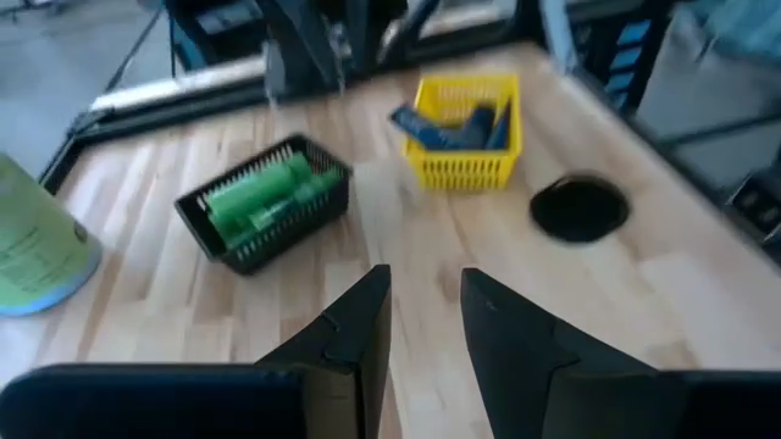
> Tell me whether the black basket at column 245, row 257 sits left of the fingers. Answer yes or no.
yes
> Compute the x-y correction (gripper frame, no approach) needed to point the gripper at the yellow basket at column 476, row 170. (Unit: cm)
The gripper should go 7.1 centimeters to the right and 2.9 centimeters down.
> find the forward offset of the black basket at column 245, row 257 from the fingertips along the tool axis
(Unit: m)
0.233 meters forward.
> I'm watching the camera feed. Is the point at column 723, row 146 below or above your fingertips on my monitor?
The point at column 723, row 146 appears above the fingertips in the photo.
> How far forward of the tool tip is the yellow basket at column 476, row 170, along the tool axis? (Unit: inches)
It's 11.4 inches.
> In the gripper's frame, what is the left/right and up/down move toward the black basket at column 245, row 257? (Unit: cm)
To center the black basket at column 245, row 257 on the tool axis, the gripper moves 14.6 centimeters to the left and 9.8 centimeters down.
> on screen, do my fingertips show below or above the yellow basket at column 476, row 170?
In the picture, the fingertips are below the yellow basket at column 476, row 170.
